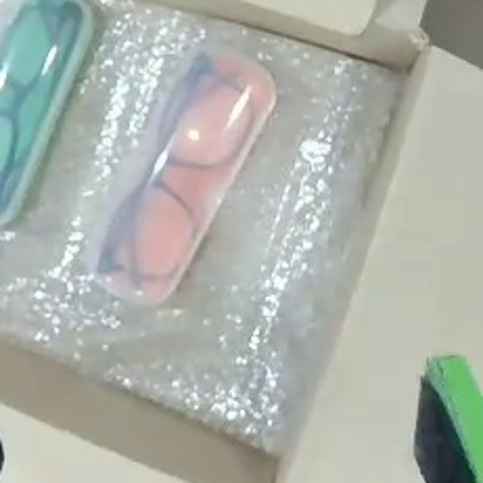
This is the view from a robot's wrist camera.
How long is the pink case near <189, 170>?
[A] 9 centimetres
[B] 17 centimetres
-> B
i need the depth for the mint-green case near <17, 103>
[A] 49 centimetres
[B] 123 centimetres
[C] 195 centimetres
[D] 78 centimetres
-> A
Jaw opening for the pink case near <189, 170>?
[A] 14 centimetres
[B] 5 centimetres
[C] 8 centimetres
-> B
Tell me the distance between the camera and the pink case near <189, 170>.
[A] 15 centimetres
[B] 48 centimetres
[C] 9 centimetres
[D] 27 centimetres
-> B
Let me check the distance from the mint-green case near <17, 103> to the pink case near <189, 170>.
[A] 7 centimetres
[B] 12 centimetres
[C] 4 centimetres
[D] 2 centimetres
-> B
